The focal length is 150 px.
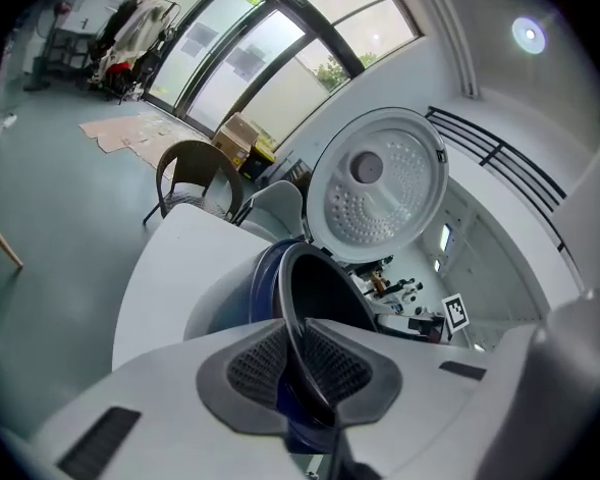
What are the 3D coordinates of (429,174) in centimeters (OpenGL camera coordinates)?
(24.7, 12.6, -23.7)

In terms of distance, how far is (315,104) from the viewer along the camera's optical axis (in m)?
2.596

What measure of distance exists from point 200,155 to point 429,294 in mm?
7867

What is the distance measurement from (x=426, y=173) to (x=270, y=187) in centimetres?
106.6

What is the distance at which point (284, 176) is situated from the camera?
276.6cm

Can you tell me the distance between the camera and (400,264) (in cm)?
625.9

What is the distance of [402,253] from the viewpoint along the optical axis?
6358 millimetres

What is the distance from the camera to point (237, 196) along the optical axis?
1053mm

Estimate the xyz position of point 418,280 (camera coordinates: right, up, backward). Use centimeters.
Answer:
(501.7, -169.4, -558.2)

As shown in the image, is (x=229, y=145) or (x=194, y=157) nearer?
(x=194, y=157)

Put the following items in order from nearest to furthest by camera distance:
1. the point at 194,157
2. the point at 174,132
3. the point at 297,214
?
the point at 194,157
the point at 297,214
the point at 174,132

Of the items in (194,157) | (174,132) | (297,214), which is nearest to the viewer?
(194,157)

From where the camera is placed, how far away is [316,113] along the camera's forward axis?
2.567 metres

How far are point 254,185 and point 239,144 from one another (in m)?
0.892

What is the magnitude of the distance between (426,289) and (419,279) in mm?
522

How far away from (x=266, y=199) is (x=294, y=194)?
23.8cm

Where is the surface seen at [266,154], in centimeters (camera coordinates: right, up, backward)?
(-60.7, 157.4, -261.7)

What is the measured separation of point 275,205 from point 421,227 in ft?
3.707

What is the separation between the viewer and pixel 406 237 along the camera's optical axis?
0.307 meters

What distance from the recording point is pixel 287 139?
114.90 inches

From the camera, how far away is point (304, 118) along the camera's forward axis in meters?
2.773

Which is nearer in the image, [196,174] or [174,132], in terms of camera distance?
[196,174]
